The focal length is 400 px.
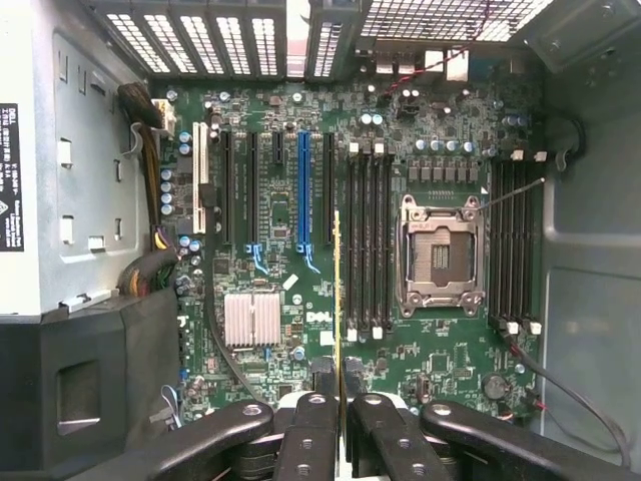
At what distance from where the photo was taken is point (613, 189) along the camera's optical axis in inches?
10.82

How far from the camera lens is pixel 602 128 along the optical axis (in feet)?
0.93

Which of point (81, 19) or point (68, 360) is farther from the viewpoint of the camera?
point (81, 19)

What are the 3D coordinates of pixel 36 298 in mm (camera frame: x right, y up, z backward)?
(-128, -24, -176)

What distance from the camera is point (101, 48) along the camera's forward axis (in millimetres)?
236

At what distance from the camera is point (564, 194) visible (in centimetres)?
32.5

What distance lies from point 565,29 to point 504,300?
0.21 metres

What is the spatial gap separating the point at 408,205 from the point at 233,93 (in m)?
0.17

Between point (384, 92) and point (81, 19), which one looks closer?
point (81, 19)

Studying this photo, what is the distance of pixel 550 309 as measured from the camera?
1.108 ft

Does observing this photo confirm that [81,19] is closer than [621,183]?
Yes

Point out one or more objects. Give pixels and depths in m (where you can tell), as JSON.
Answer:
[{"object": "ram", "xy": [336, 290]}, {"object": "square socket", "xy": [438, 255], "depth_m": 0.337}]

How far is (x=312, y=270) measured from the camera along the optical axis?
33.1 centimetres

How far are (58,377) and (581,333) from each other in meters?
0.35

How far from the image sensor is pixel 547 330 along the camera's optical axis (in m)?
0.34

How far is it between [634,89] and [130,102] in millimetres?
327

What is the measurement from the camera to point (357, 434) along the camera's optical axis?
10.3cm

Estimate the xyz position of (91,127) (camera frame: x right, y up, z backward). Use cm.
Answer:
(-13.1, 6.8, -22.5)
